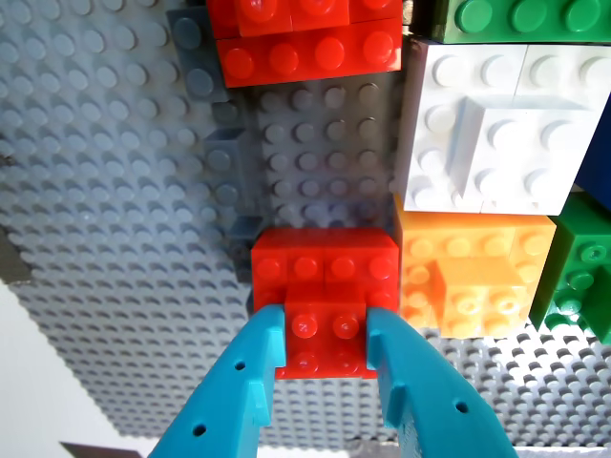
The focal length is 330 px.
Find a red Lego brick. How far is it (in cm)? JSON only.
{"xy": [361, 48], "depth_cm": 5.4}
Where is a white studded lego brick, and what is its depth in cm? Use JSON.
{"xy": [520, 147], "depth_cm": 5.0}
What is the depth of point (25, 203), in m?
0.103
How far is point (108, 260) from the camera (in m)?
0.112
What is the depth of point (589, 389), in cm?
12.4
